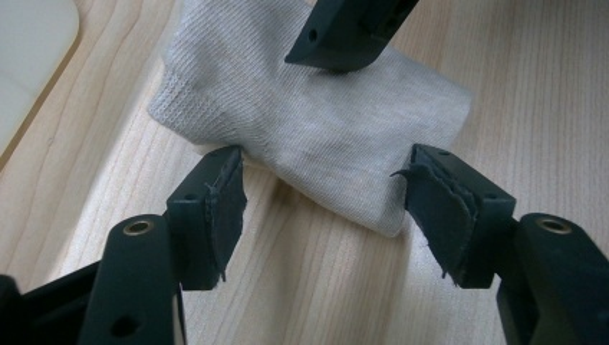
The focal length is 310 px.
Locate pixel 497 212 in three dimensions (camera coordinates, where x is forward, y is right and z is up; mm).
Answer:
(60, 37, -8)

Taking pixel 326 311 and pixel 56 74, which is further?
pixel 56 74

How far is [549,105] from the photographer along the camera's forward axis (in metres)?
0.126

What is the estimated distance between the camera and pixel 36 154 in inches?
5.14

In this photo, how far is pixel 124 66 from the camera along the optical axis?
143 mm

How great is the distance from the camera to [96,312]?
1.63 inches

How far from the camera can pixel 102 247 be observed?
11.7cm

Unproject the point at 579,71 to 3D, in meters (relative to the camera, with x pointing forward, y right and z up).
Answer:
(0.130, 0.116, 0.043)

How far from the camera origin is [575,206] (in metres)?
0.113

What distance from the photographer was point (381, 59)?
0.100 m

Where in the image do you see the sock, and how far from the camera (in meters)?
(316, 122), 0.088 meters

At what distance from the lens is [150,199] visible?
0.122 m

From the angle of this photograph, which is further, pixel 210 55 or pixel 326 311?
pixel 326 311

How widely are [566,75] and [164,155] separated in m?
0.171

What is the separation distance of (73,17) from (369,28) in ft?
0.480

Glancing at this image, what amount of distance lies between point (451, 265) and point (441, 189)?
0.056 ft

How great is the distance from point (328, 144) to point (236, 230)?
34mm

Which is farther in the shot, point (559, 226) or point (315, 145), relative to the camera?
point (315, 145)
